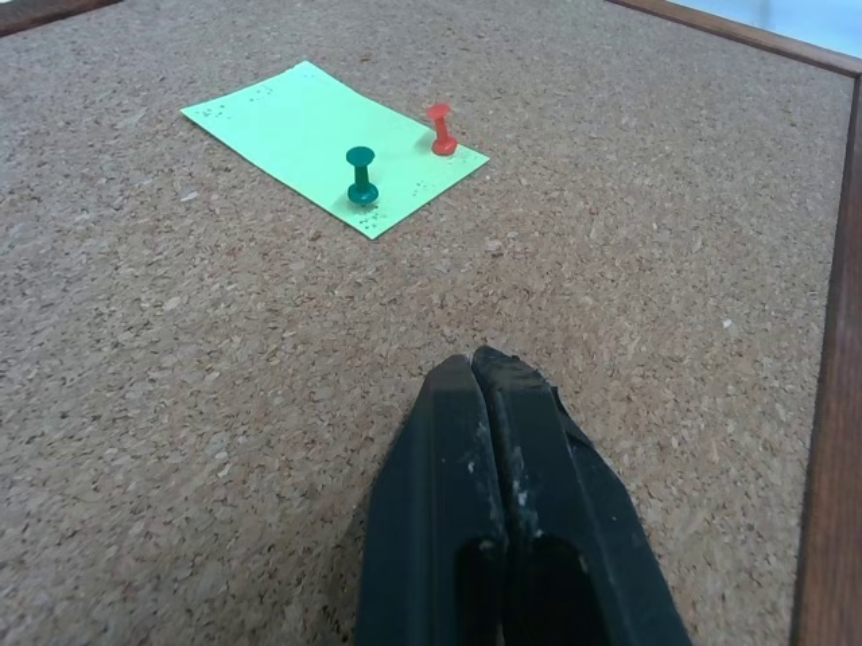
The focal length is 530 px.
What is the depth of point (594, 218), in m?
0.145
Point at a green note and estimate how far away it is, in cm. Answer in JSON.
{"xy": [294, 124], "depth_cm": 15.9}
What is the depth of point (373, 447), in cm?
9.5
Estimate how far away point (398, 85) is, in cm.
18.1
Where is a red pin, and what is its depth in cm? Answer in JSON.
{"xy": [445, 144], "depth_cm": 15.6}
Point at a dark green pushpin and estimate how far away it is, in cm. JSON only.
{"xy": [364, 191], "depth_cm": 13.4}
